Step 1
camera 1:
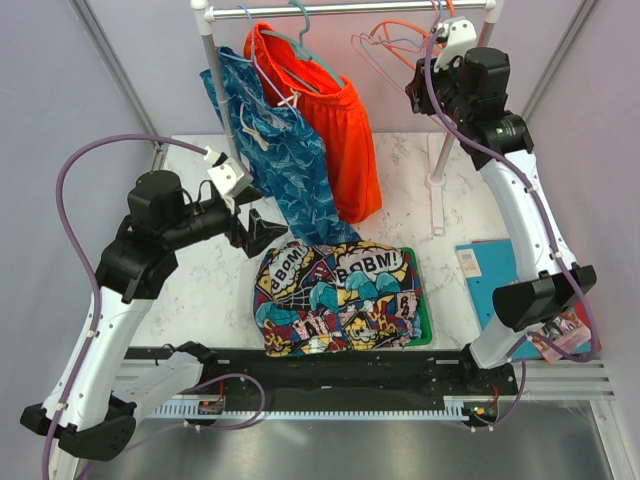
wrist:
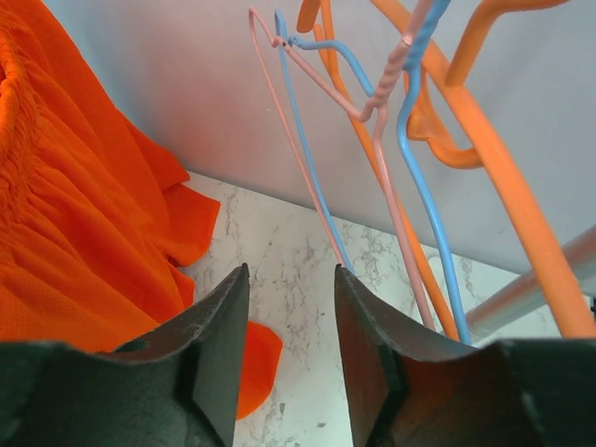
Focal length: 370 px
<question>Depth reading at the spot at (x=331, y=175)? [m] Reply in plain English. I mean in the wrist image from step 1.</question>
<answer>Approximately 0.579 m.</answer>
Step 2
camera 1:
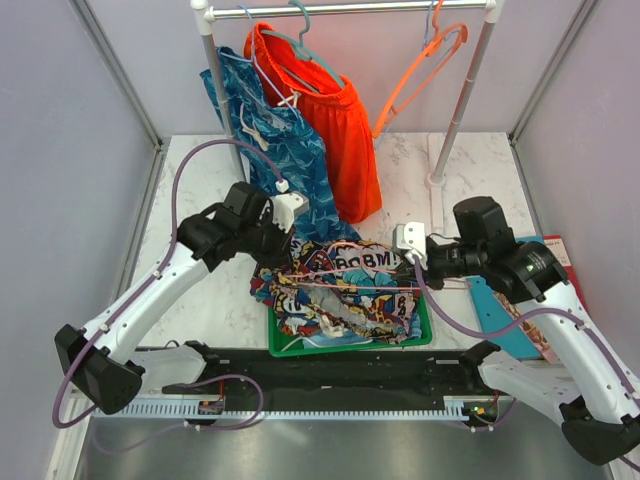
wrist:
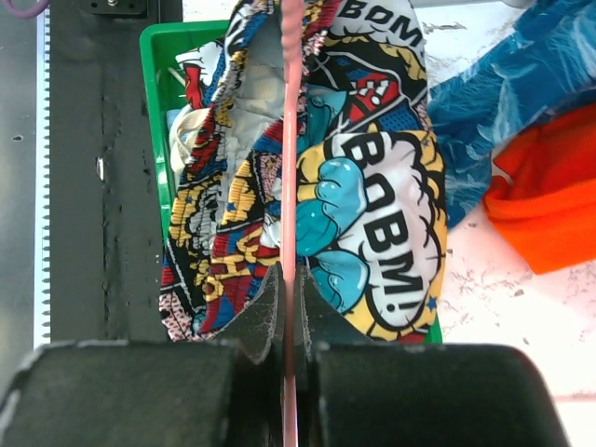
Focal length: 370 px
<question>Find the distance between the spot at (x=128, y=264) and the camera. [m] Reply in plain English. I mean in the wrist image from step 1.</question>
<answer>Looks like 0.300 m.</answer>
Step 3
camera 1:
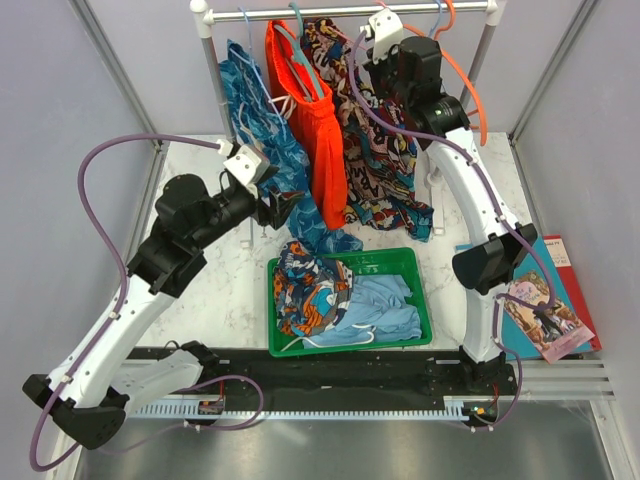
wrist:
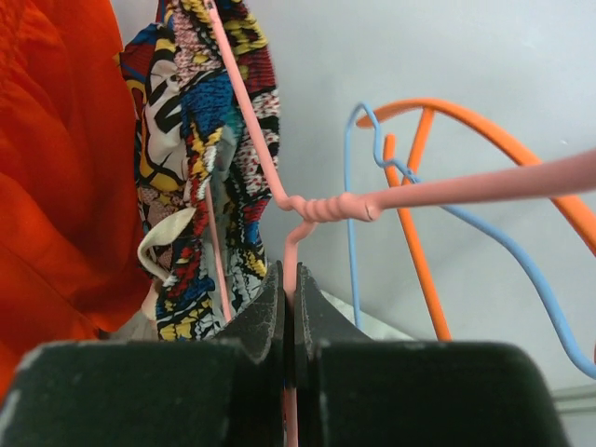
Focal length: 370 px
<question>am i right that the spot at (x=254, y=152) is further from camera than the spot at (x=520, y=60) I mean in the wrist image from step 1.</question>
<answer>Yes.</answer>
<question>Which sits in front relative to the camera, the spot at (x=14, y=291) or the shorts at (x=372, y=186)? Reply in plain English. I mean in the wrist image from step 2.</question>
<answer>Pretty sure it's the shorts at (x=372, y=186).</answer>
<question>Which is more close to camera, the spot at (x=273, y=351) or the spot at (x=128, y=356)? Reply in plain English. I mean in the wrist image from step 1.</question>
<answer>The spot at (x=128, y=356), it seems.</answer>
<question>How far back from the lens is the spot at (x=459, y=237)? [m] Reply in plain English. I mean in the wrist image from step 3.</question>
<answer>0.425 m or so.</answer>
